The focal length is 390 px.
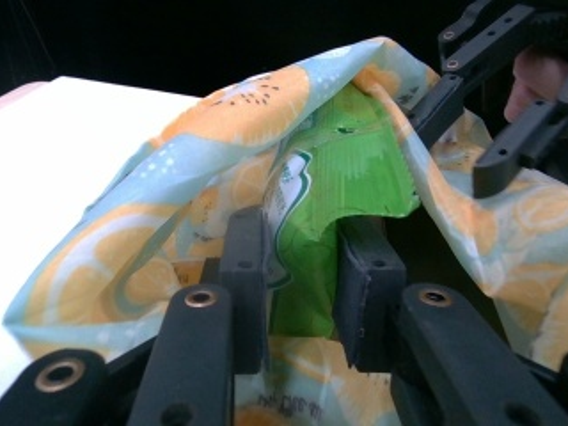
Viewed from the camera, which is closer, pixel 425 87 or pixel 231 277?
pixel 231 277

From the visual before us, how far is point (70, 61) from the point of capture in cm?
125.7

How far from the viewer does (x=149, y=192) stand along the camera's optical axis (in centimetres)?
9.4

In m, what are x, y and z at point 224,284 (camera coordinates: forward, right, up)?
(0.077, -0.012, -0.015)

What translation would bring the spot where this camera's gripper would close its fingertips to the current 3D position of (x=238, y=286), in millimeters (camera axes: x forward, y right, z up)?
(-37, -12, -7)

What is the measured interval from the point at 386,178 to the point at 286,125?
3.5cm

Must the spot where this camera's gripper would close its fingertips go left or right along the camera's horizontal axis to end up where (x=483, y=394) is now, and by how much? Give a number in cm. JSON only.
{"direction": "right", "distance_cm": 2.3}

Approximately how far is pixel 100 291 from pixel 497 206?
15.0 cm

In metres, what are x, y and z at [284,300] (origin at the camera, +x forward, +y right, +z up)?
(0.104, 0.000, -0.024)

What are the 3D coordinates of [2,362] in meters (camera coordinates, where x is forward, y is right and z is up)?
(0.206, -0.159, -0.085)

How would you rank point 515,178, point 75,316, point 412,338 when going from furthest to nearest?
point 515,178 > point 75,316 > point 412,338

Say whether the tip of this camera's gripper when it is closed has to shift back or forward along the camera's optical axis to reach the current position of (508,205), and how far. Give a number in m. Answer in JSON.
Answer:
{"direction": "forward", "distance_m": 0.045}

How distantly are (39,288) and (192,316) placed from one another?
0.047 metres

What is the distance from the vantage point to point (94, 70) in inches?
49.80

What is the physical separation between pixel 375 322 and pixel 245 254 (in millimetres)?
30

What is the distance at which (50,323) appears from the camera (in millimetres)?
87

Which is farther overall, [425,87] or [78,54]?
[78,54]

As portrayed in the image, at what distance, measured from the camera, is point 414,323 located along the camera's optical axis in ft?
0.222

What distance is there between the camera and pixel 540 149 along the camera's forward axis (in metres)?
0.158

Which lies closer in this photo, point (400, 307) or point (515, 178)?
point (400, 307)

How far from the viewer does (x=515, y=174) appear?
0.162 m

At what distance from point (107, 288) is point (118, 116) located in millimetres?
380

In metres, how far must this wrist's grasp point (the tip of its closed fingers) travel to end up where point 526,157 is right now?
0.107

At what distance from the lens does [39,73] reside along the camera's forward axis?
4.110 ft

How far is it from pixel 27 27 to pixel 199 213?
4.598 feet

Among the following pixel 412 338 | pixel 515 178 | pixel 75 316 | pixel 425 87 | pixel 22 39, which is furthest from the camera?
pixel 22 39

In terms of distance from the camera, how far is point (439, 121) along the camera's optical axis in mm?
184
